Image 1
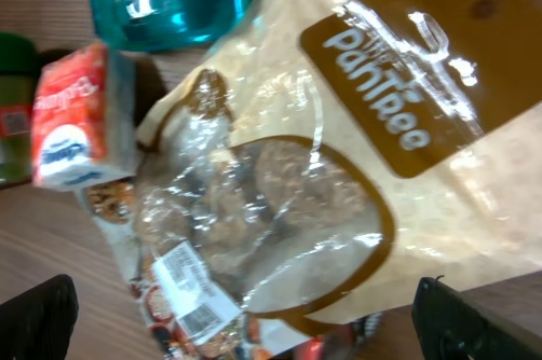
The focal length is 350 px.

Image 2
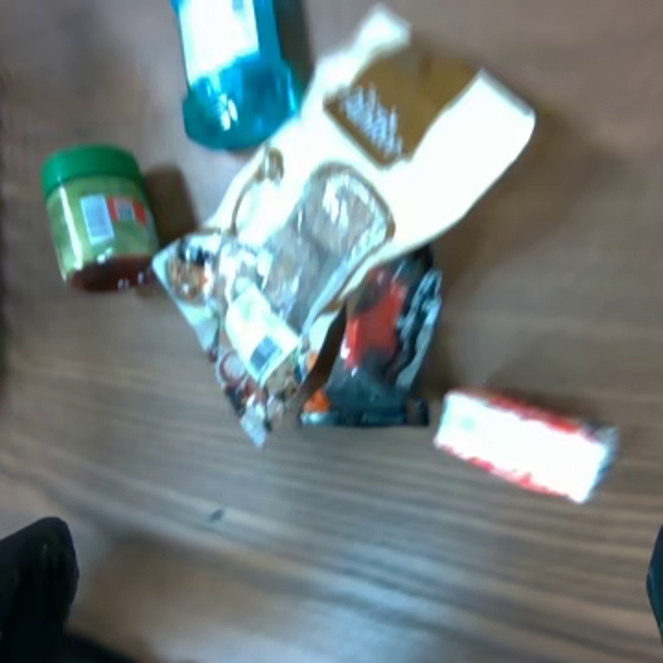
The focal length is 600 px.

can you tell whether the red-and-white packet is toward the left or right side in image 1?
Left

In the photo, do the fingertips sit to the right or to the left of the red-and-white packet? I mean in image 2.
Left

